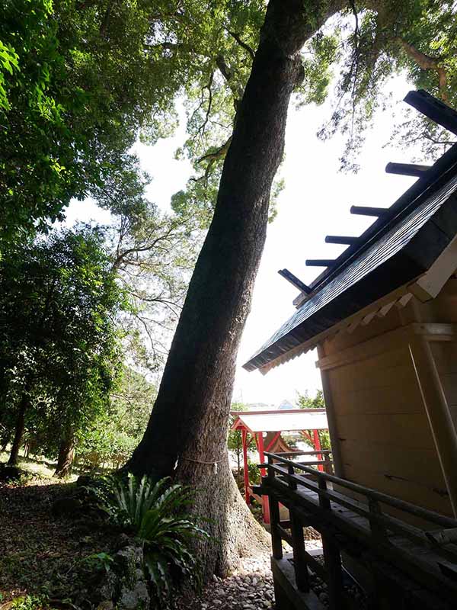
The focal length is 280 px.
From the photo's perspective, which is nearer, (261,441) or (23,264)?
(23,264)

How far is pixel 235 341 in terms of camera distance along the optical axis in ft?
13.7

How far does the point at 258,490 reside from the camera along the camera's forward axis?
372cm

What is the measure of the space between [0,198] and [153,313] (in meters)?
8.13

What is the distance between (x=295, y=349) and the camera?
3275 millimetres

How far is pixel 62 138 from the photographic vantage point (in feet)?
13.4

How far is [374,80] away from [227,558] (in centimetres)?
1033

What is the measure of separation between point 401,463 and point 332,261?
9.23 feet

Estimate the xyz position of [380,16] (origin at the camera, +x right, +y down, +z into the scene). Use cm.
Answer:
(335, -636, 628)

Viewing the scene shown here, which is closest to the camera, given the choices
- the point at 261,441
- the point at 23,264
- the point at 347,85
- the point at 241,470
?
the point at 23,264

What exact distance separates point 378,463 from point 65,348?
564 centimetres

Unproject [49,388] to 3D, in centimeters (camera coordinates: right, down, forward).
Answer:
(-361, 168, 573)

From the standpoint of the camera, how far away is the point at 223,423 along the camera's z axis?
13.0 ft

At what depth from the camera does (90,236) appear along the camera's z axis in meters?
7.30

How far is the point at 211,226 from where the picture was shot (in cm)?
483

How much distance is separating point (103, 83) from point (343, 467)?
9007 millimetres

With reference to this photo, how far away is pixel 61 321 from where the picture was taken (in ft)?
19.1

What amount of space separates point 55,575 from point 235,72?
11796 mm

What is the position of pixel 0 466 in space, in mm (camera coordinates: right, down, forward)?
(-4761, 3362, 5941)

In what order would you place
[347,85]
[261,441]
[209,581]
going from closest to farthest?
1. [209,581]
2. [347,85]
3. [261,441]

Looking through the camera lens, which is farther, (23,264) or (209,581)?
(23,264)

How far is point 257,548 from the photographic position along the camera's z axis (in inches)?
159

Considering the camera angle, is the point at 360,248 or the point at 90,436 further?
the point at 90,436
